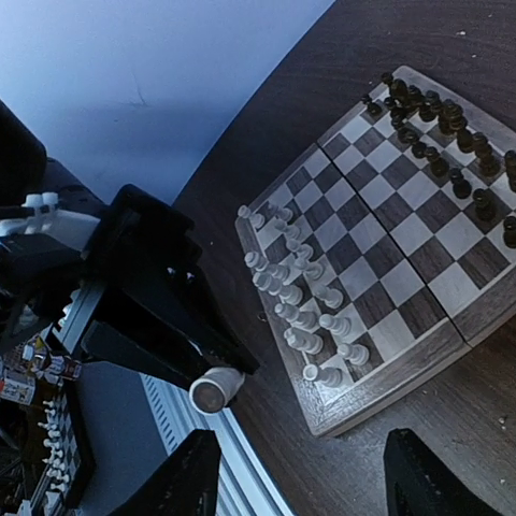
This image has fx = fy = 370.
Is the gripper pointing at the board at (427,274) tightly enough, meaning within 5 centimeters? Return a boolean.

false

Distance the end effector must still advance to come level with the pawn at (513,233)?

14.6 centimeters

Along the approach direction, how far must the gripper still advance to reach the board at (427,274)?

17.6 centimeters

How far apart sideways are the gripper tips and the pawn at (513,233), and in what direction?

14.7 centimeters to the right

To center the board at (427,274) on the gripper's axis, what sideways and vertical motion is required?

9.8 centimeters to the right, then 3.3 centimeters down

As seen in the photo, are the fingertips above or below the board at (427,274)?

below

